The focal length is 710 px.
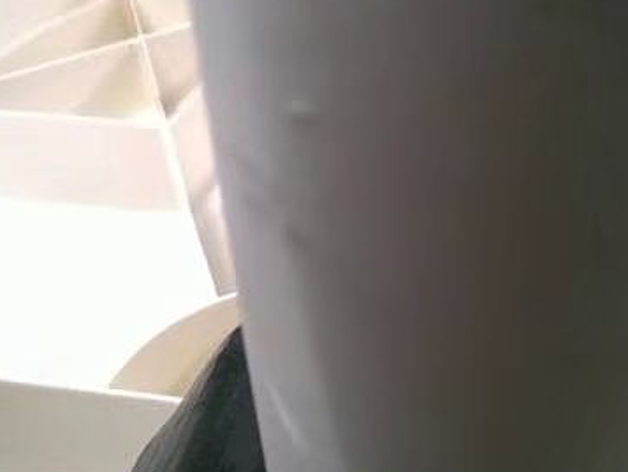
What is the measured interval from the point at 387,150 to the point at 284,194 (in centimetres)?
1.0

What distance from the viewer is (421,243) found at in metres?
0.053

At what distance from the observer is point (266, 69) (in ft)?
0.181

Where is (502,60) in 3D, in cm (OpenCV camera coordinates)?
(1.2, -1.1, 4.5)

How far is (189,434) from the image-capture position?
6.7 cm

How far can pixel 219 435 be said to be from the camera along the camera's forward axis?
2.61 inches

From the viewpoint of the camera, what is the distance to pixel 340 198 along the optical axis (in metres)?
0.054

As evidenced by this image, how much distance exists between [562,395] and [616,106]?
0.078 feet

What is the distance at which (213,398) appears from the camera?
0.070 m

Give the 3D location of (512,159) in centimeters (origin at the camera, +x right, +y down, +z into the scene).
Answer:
(1.3, -0.5, 4.7)

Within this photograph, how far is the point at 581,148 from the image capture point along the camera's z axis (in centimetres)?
4.5

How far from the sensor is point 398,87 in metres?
0.049

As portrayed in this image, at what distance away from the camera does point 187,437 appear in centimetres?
6.7

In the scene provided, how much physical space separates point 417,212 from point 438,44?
0.48 inches

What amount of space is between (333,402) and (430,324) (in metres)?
0.011

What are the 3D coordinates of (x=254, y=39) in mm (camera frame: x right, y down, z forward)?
(-5, -15, 55)
